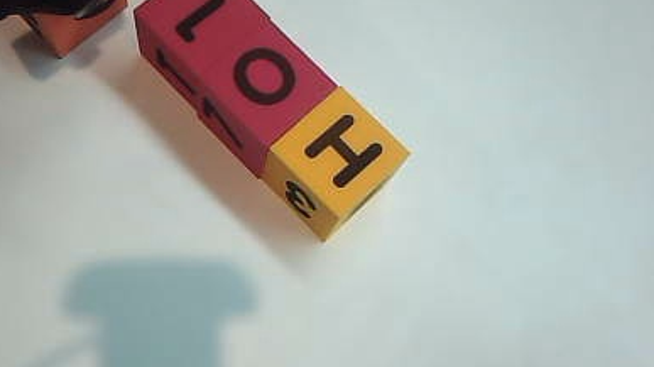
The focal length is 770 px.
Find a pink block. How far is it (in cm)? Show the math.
Pixel: (262, 82)
Edges: (220, 56), (292, 125)
Apparent size = √((292 - 220)² + (125 - 56)²) = 100 px
Physical size ≈ 4.8 cm
Distance from the camera = focal length · physical size / apparent size = 770 · 4.8 / 100 = 37.0 cm
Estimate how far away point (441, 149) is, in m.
0.432
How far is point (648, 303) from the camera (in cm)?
41.4
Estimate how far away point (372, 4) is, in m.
0.455
